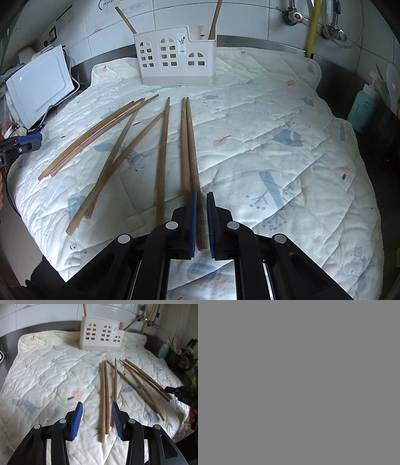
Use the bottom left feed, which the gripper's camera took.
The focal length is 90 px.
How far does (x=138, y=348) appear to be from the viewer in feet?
1.673

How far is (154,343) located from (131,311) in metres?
0.358

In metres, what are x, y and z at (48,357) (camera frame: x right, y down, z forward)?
(-0.182, -0.098, 0.272)

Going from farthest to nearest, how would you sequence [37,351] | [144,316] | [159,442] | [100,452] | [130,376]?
1. [144,316]
2. [37,351]
3. [130,376]
4. [100,452]
5. [159,442]

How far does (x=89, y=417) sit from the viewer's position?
0.519ft

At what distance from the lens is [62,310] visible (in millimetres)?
278

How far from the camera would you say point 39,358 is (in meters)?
0.260

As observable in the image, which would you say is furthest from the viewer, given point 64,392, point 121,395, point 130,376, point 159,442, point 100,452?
point 130,376

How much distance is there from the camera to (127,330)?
44.5 cm

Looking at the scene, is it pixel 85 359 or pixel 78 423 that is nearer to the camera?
pixel 78 423

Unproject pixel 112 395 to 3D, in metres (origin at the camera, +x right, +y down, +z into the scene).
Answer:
(0.030, 0.026, 0.204)

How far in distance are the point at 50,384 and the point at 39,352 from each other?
208 millimetres

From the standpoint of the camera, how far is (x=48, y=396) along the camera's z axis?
0.553 feet

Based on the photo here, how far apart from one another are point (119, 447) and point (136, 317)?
64.4 centimetres

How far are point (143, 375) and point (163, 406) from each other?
135mm

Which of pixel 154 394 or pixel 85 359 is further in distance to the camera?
pixel 85 359

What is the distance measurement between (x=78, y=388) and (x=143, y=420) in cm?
16.6

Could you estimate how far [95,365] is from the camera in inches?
10.94

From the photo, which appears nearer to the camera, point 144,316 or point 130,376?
point 130,376

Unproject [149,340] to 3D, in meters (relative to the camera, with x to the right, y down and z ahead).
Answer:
(0.391, -0.338, 0.548)

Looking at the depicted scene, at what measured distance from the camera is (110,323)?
286 millimetres

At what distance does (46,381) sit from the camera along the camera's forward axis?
0.644ft

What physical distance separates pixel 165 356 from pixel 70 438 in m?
0.702
